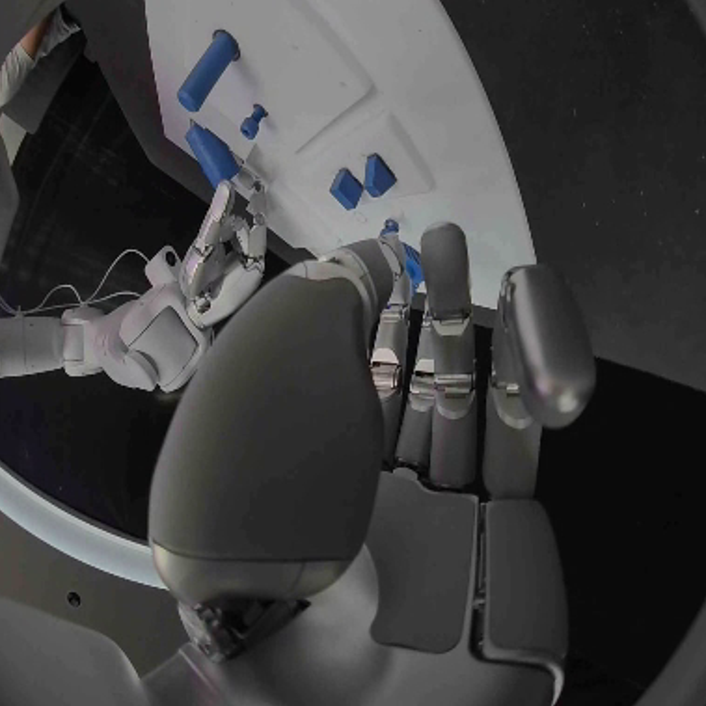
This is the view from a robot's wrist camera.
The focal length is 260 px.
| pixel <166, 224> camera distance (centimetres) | 81.7 |
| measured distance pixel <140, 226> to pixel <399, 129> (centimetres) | 110.9 |
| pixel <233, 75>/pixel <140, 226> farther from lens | pixel <140, 226> |
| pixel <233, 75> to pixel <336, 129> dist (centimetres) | 8.1 |
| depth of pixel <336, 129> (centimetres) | 14.8 |
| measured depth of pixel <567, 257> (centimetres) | 14.2 |
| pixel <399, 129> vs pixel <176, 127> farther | pixel <176, 127> |
